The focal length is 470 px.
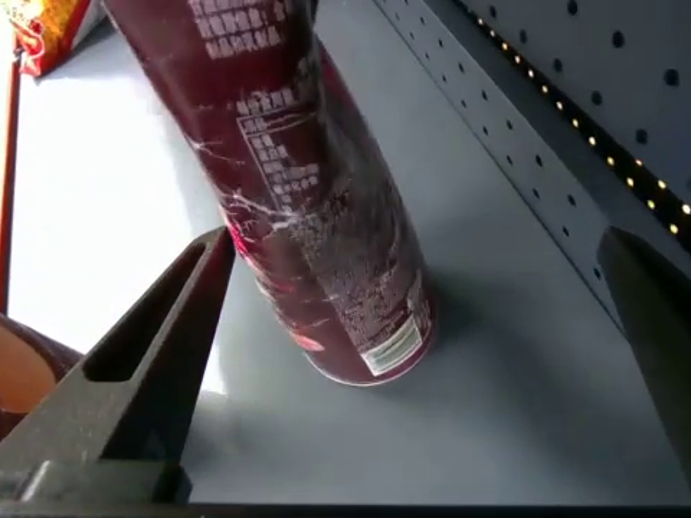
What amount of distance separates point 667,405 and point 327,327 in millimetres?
99

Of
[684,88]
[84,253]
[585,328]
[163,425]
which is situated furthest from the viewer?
[84,253]

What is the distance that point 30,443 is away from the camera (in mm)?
71

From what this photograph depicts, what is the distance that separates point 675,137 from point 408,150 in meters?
0.15

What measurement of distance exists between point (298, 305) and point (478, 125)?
16.7 centimetres

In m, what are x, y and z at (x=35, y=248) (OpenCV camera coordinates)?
(-0.201, -0.007, 0.319)

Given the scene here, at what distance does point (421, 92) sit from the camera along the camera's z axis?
0.30 meters

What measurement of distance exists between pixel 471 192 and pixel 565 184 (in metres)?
0.06

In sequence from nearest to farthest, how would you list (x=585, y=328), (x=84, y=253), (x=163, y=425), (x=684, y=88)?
(x=163, y=425), (x=684, y=88), (x=585, y=328), (x=84, y=253)

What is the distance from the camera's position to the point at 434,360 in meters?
0.22

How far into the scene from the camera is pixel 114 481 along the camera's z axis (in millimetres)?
65

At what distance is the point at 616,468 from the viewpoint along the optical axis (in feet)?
0.58

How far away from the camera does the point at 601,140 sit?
7.34 inches

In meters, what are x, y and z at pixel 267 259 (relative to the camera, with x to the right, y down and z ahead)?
(-0.022, 0.000, 0.136)

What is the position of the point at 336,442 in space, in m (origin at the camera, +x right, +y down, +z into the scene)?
(-0.004, 0.083, 0.213)

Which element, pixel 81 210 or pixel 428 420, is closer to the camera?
pixel 428 420

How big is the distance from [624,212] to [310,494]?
0.573ft

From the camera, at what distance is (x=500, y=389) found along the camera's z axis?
7.97 inches

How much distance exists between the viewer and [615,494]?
6.75 inches

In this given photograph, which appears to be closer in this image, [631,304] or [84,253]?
[631,304]

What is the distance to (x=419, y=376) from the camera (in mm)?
215

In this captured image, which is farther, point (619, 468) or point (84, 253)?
point (84, 253)
